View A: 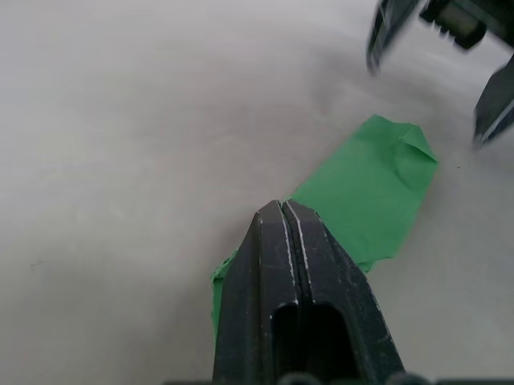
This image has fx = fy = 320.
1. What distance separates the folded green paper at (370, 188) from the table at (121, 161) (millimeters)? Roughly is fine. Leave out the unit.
94
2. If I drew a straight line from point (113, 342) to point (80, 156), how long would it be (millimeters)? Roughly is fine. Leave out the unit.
65
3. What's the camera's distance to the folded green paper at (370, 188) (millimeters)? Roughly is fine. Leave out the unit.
124
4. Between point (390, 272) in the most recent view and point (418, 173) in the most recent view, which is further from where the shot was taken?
point (418, 173) in the most recent view
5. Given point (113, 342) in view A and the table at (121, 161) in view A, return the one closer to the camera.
point (113, 342) in view A
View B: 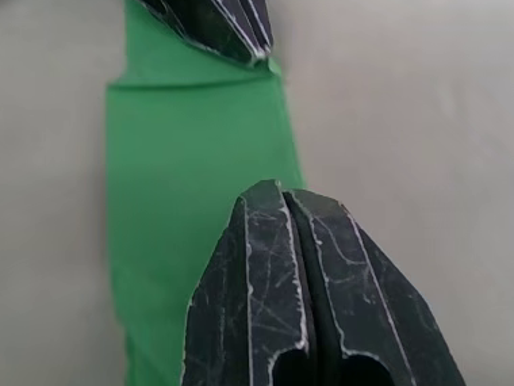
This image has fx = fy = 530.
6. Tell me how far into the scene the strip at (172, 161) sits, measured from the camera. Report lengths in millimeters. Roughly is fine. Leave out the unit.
109
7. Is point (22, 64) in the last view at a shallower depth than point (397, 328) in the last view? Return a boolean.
false
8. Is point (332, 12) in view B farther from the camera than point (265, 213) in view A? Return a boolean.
true
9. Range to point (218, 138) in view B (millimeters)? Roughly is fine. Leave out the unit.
112
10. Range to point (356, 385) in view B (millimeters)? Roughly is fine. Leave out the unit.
63
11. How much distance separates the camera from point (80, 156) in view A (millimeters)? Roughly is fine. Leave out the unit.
110
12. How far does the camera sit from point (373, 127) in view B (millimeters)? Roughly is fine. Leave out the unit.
112
